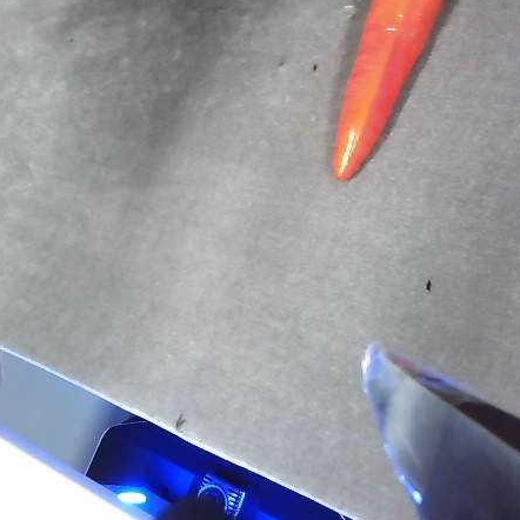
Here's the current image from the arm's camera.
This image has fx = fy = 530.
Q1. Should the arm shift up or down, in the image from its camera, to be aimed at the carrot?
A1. up

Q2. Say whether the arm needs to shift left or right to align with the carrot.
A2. right

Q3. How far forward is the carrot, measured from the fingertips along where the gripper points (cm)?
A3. 22.7

